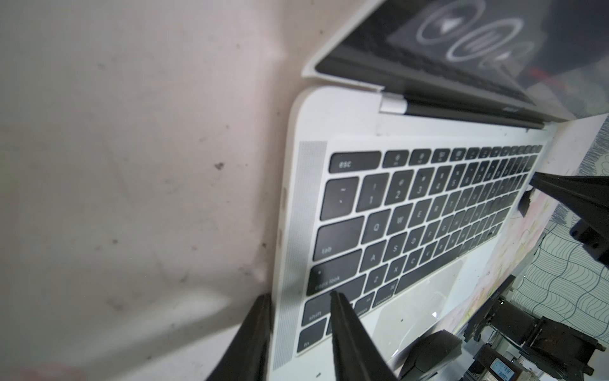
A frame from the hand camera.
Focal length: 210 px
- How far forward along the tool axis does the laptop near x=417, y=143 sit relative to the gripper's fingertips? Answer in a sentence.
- The approach-axis offset between the TCP and the laptop near x=417, y=143 is 0.027 metres.
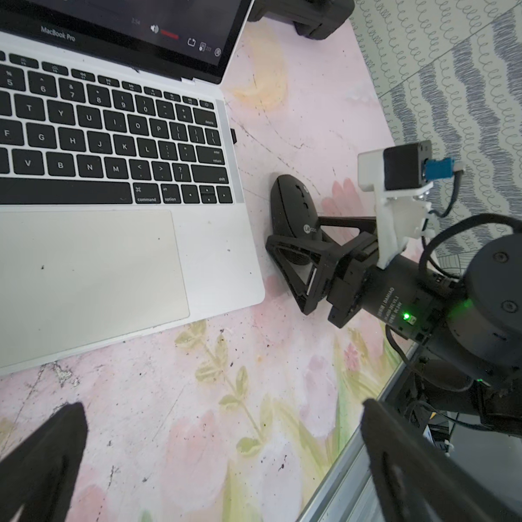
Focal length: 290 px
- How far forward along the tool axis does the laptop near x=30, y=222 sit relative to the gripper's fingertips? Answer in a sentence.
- The approach-axis offset between the TCP and the laptop near x=30, y=222 is 0.112 metres.
